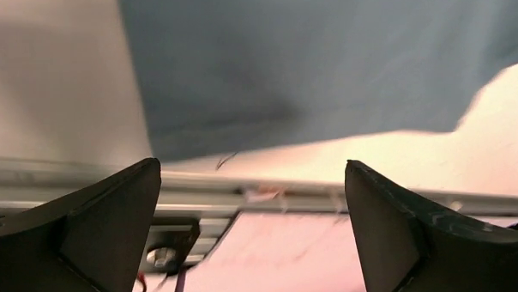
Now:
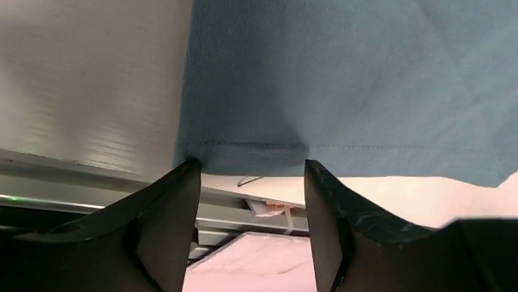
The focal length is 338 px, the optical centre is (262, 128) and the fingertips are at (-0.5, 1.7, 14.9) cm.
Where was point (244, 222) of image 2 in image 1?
[238, 206]
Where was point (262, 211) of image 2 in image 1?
[255, 194]
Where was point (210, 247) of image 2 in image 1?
[216, 237]
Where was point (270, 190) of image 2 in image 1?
[249, 168]
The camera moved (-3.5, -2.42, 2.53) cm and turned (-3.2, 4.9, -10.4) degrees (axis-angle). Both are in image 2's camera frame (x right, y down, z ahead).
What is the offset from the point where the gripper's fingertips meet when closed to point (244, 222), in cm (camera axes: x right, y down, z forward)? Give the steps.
In image 1: (238, 206)
Lens distortion: small
Without the rotation = (238, 206) rotated by (3.2, -4.9, 10.4) degrees = (197, 179)
Disparity in x = 197 - 244 = -47 px
Pixels from centre = 197 - 262 = -65 px
Depth = (focal length · move right - pixels from centre · move ahead) / disparity = (338 · (-3.5) - (-65) · 2.53) / (-47) = (-1183 - (-164.45)) / (-47) = -1018.55 / (-47) = 21.7 cm
Right of the camera = (x - centre x) · depth / focal length = (244 - 262) · 21.7 / 338 = -1.2 cm
Down from the camera = (y - centre y) · depth / focal length = (222 - 128) · 21.7 / 338 = 6.0 cm
Offset = (right, down, depth) - fingertips = (-1.2, 6.0, 21.7) - (-0.5, 1.7, 14.9) = (-0.7, 4.3, 6.8) cm
Would the fingertips close on that exact spot? no
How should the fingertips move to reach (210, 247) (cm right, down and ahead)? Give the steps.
In image 1: (216, 237)
Lens distortion: small
Without the rotation = (216, 237) rotated by (3.2, -4.9, 10.4) degrees = (170, 206)
Disparity in y = 206 - 247 = -41 px
Pixels from centre = 206 - 128 = 78 px
Depth = (focal length · move down - pixels from centre · move ahead) / disparity = (338 · (-2.42) - 78 · 2.53) / (-41) = (-817.96 - 197.34) / (-41) = -1015.3 / (-41) = 24.8 cm
Right of the camera = (x - centre x) · depth / focal length = (210 - 262) · 24.8 / 338 = -3.8 cm
Down from the camera = (y - centre y) · depth / focal length = (247 - 128) · 24.8 / 338 = 8.7 cm
Offset = (right, down, depth) - fingertips = (-3.8, 8.7, 24.8) - (-0.5, 1.7, 14.9) = (-3.3, 7.0, 9.9) cm
Would the fingertips close on that exact spot? no
